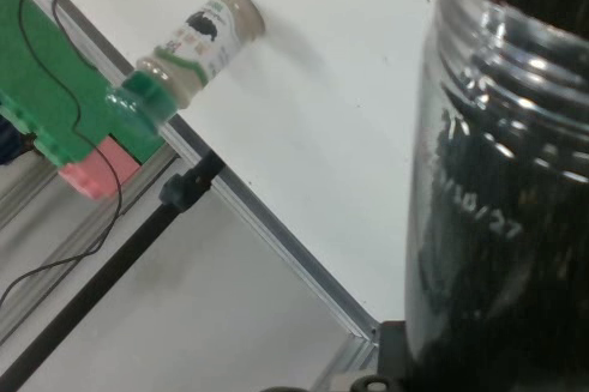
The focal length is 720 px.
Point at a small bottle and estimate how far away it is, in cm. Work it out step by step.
Position in the image: (163, 84)
Edges: (125, 120), (249, 0)
Span in the image = sqrt((249 - 125)^2 + (120 - 0)^2) = 173 px
Real span ≈ 10.7 cm
Distance = focal length * real span / span in the image = 720 * 10.7 / 173 = 44.5 cm
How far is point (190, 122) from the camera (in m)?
0.697
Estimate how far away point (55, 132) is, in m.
2.388
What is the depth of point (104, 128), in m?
2.452
